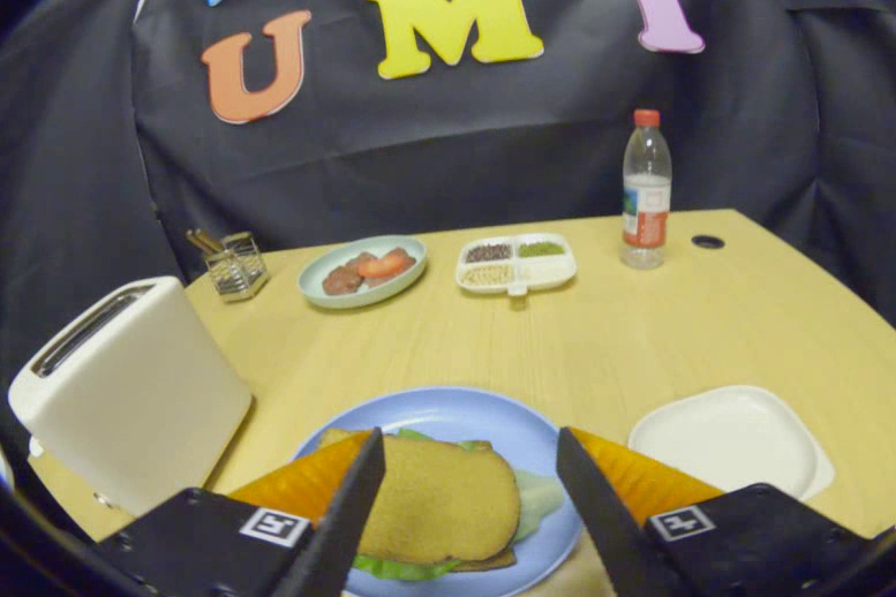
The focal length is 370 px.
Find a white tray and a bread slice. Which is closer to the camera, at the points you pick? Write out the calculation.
White tray: at (534, 273), depth ≈ 47.2 cm
Bread slice: at (448, 506), depth ≈ 16.0 cm
Comparison: 16.0 < 47.2
Answer: bread slice
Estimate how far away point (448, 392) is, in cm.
26.7
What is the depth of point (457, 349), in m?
0.369
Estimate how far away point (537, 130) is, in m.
0.712
